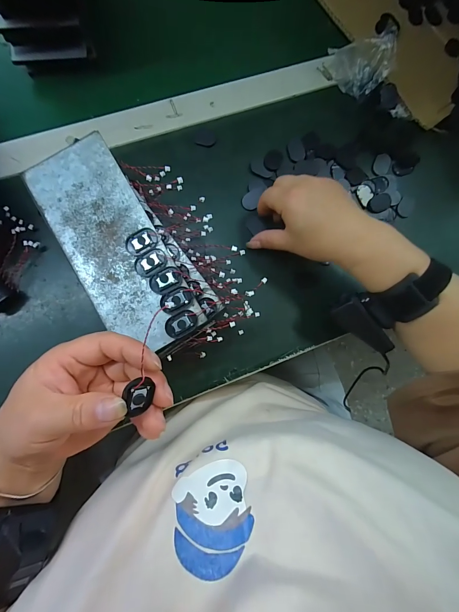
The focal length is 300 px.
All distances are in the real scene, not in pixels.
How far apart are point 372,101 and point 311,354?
41.7 centimetres

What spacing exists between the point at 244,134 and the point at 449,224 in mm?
283

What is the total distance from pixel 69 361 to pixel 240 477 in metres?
0.148

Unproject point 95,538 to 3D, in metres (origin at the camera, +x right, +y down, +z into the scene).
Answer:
(-0.086, 0.148, 0.189)

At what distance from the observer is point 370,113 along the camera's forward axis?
1.260 ft

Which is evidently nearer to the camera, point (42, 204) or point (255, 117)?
point (42, 204)

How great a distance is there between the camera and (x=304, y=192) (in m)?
0.269

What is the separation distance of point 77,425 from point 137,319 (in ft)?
0.338

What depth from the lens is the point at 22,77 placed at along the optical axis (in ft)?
1.139

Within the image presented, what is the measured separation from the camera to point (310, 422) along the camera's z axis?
283mm

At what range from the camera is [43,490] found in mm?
223

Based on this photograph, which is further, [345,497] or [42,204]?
[42,204]

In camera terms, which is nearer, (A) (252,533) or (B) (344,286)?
(A) (252,533)

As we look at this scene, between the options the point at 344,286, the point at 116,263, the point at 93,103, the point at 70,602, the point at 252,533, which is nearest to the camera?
the point at 70,602

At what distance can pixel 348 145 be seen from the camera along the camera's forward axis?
14.64 inches

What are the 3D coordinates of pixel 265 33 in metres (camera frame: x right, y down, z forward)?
(0.056, -0.423, 0.461)

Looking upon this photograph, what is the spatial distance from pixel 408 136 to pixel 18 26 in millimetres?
453

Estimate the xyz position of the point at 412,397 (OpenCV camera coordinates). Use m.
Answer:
(0.198, 0.099, 0.321)

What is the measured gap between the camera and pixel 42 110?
14.63 inches

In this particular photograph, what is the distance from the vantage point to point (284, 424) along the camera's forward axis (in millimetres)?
271

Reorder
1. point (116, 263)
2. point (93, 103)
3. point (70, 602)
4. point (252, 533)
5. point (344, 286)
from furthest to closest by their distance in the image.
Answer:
point (93, 103)
point (344, 286)
point (116, 263)
point (252, 533)
point (70, 602)

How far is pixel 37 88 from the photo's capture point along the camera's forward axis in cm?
35.7

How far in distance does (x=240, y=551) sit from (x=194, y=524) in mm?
34
